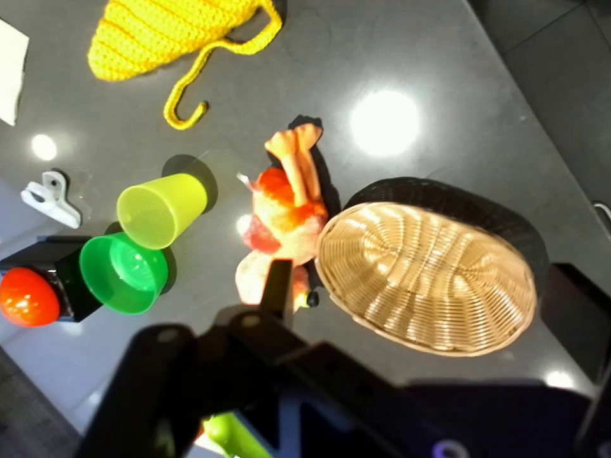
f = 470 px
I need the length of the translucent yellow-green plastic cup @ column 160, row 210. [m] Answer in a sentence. The span of the translucent yellow-green plastic cup @ column 160, row 210 along its longest direction is 0.099 m.
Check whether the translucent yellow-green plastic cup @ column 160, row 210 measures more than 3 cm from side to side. yes
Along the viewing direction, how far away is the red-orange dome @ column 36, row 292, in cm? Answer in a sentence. From where the picture was taken, the red-orange dome @ column 36, row 292 is about 60.3 cm away.
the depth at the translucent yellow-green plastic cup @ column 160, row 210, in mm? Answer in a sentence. Along the camera's viewing axis, the translucent yellow-green plastic cup @ column 160, row 210 is 547 mm out.
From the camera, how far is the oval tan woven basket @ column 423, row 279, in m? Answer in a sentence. The depth of the oval tan woven basket @ column 423, row 279 is 0.527 m.
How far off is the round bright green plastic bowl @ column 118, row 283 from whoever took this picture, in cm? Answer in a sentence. In this image, the depth of the round bright green plastic bowl @ column 118, row 283 is roughly 65.9 cm.
